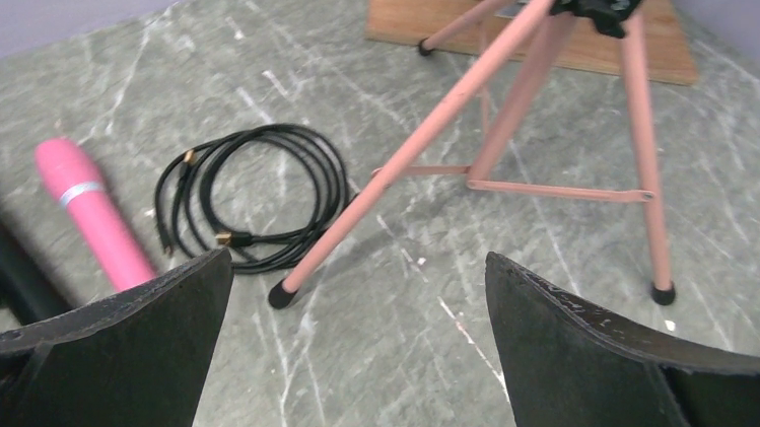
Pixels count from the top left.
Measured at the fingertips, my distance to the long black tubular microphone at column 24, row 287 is 33.1 centimeters.
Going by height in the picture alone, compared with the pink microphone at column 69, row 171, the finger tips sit lower.
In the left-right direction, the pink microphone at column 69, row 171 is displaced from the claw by 26.4 centimeters left.
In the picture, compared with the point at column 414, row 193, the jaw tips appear lower.
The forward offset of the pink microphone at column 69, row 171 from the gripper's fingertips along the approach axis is 18.3 centimeters.
